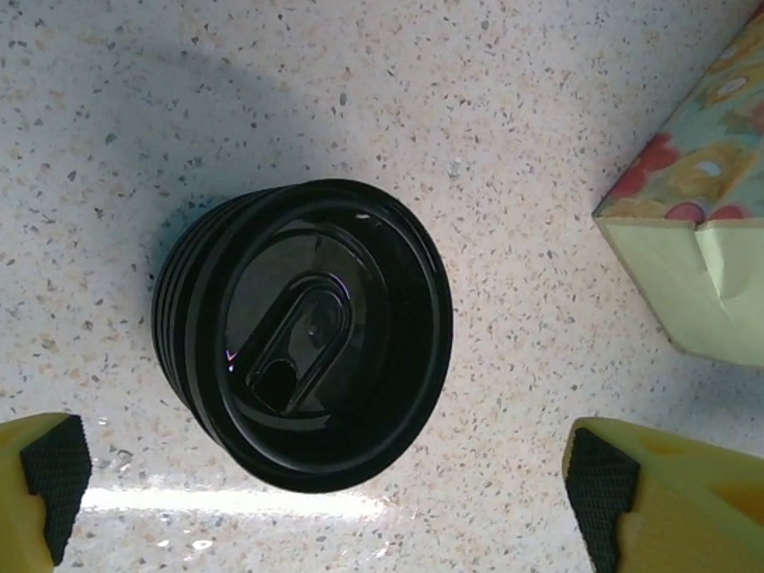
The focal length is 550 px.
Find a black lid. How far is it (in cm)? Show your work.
Position in the image: (304, 302)
Edges: (276, 190), (336, 489)
Apparent span = √((336 - 276)² + (489 - 190)²) = 305 px
Real span ≈ 9.2 cm
Depth = focal length · real span / apparent span = 550 · 9.2 / 305 = 16.6 cm
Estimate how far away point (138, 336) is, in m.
0.203
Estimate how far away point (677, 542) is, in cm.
6.5
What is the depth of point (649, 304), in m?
0.303
